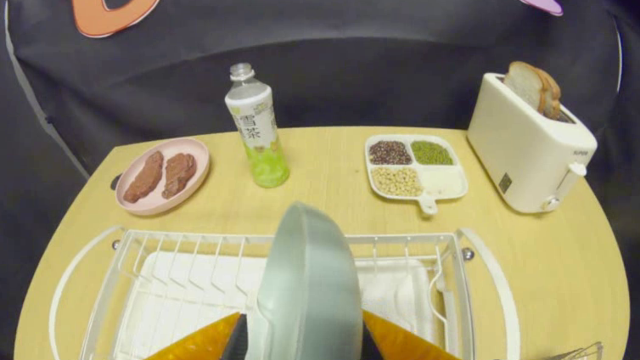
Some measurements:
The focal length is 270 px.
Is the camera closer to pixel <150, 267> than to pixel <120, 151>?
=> Yes
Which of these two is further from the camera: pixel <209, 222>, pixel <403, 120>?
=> Pixel <403, 120>
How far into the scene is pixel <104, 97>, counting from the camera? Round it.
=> 0.57 m
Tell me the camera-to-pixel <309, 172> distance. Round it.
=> 0.50 m
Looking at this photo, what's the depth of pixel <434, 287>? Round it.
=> 0.31 m
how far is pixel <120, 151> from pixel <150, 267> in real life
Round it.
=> 0.50 m
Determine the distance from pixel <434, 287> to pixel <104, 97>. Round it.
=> 0.92 m
